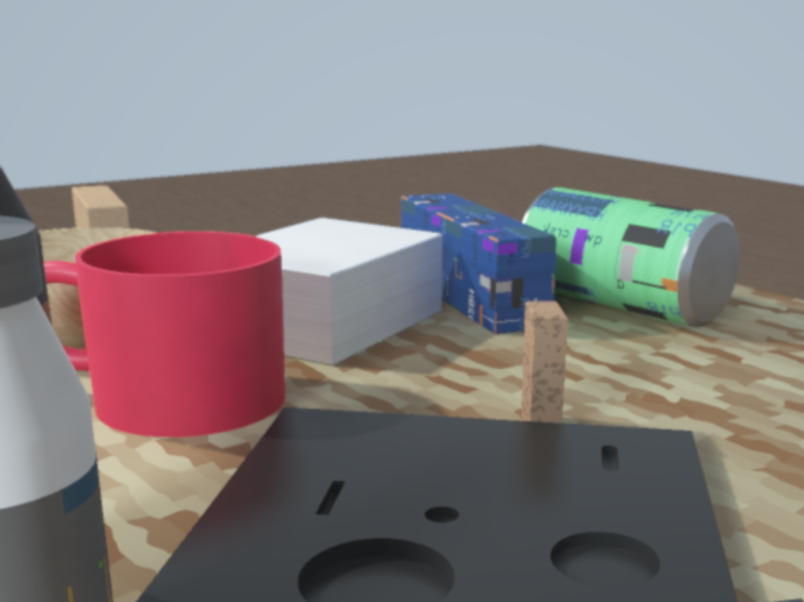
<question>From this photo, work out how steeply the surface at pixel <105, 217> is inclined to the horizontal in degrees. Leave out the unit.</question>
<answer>90</answer>
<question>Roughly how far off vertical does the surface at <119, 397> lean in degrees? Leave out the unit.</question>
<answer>1</answer>
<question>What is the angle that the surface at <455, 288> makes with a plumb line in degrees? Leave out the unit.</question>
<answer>0</answer>
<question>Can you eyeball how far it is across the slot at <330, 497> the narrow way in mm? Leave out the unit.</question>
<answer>5</answer>
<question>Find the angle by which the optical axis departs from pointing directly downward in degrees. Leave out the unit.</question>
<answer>74</answer>
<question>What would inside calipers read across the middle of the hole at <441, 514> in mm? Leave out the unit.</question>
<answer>12</answer>
